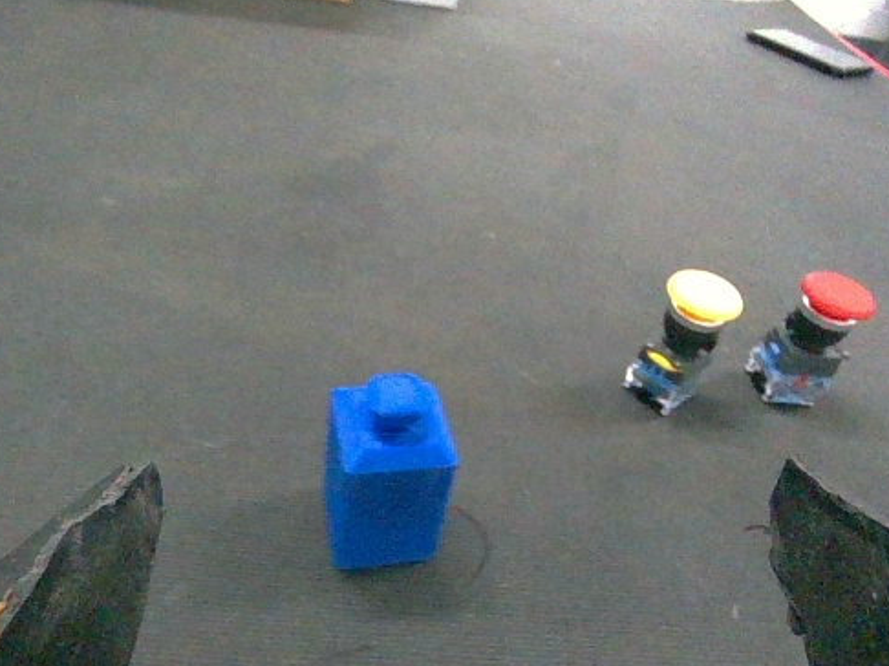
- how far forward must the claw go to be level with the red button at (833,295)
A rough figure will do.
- 28 cm.
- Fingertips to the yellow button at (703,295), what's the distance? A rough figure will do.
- 33 cm.
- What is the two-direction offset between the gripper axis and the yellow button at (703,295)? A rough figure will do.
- Right 15 cm, down 11 cm.
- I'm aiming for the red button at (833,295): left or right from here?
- Right.
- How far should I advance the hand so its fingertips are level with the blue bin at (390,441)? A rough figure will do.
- 15 cm.
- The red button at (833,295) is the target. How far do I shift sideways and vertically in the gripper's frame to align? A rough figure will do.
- Right 23 cm, down 12 cm.
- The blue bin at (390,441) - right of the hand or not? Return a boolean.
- False
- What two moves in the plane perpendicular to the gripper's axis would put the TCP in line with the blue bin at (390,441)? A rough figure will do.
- Left 1 cm, down 11 cm.
